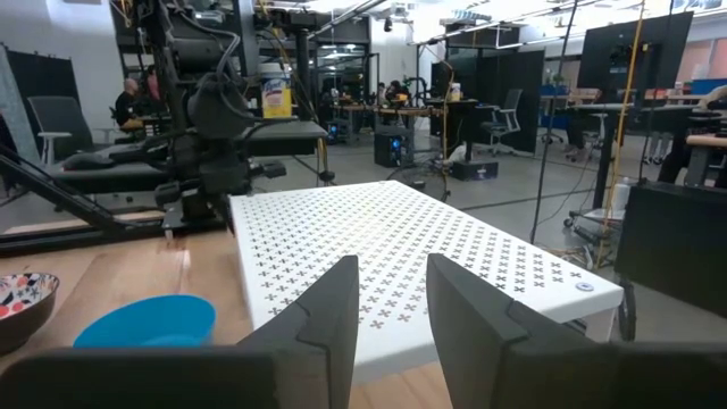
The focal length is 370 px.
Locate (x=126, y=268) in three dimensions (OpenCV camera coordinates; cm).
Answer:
(-35.9, 9.4, 56.1)

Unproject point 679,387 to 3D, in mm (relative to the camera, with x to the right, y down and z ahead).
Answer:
(32, 18, 36)

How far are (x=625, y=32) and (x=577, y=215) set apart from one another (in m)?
1.35

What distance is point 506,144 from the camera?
199.44 inches

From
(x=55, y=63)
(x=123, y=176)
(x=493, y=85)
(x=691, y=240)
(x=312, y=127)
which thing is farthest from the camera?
(x=493, y=85)

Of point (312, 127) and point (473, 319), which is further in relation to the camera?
point (312, 127)

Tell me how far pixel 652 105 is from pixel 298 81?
187.4 centimetres

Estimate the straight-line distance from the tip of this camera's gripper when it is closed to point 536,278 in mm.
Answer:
169

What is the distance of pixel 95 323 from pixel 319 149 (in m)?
0.77

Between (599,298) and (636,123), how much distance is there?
2.65 meters

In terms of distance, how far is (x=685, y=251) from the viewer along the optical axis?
188.4 cm

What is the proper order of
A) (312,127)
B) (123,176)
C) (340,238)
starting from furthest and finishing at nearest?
(312,127) → (123,176) → (340,238)

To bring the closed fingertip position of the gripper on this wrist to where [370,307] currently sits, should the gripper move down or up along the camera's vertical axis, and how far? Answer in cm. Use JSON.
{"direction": "down", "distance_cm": 3.9}

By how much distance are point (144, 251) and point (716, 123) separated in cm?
279.9

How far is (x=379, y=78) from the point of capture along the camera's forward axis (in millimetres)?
5397

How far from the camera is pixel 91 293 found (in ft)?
1.61

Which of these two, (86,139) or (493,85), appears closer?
(86,139)

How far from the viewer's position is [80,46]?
4.13 m

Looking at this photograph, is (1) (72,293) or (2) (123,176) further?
(2) (123,176)

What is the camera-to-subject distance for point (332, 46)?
5306 mm

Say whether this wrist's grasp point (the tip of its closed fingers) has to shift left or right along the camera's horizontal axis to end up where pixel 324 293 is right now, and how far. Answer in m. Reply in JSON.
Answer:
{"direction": "left", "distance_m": 0.018}

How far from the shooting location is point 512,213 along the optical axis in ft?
10.51

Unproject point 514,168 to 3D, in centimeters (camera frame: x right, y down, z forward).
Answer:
(200.1, -50.5, 477.4)

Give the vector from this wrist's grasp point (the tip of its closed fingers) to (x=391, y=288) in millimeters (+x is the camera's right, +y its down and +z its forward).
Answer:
(9, 32, 123)

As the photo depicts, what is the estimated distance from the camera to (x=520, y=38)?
512.1 centimetres

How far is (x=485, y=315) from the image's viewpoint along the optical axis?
6.8 centimetres

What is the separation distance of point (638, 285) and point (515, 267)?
2.38 m
